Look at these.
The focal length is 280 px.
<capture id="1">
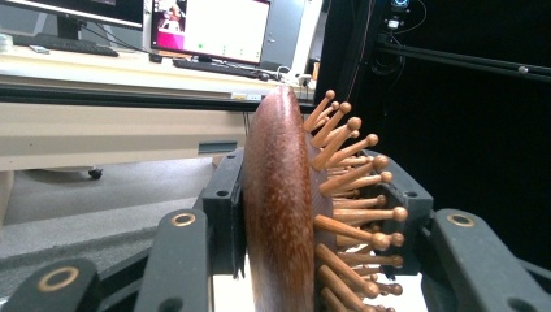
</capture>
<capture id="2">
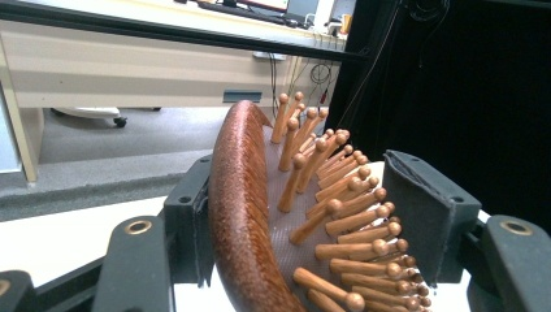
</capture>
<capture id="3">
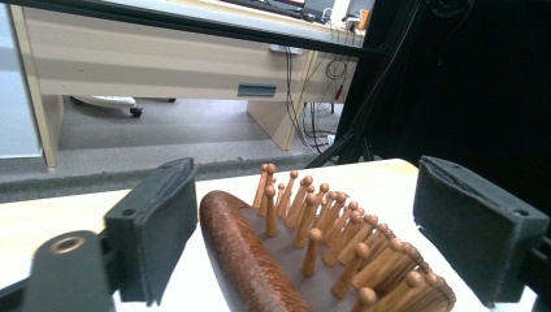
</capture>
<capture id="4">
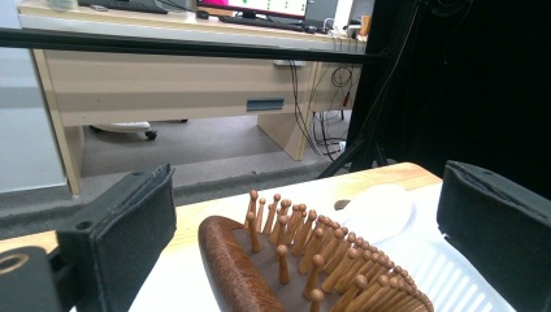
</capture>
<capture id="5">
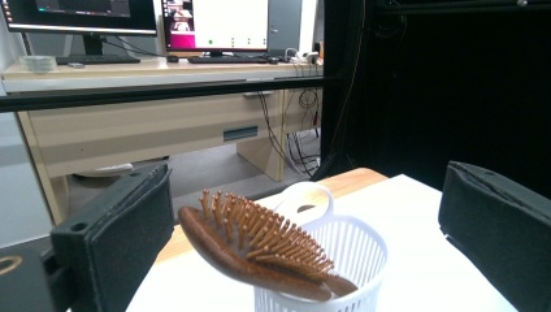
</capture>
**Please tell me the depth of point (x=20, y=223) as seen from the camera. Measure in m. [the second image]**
0.28 metres.

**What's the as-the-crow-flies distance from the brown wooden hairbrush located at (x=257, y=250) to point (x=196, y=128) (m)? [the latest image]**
1.34 metres.

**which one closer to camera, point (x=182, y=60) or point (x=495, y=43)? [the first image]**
Point (x=495, y=43).

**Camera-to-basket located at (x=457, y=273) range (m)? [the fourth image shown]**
0.21 metres.

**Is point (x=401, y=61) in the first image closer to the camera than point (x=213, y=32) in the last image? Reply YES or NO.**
YES.

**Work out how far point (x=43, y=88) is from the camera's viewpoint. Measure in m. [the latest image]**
1.00 metres.

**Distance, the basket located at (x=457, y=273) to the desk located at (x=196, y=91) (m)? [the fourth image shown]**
1.24 metres.

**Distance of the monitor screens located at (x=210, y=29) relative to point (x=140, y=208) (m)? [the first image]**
1.01 metres.

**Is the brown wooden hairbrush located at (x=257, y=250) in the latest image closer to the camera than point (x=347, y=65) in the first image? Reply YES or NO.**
YES.

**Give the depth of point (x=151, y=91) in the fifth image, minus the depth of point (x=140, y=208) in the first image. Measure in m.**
-0.51 metres.

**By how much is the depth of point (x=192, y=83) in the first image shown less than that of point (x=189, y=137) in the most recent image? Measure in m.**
0.21 metres.

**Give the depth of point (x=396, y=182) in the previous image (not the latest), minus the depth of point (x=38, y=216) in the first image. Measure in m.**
-0.76 metres.

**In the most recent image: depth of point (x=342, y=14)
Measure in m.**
1.30 metres.

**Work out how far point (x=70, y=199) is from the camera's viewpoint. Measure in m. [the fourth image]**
1.18 metres.

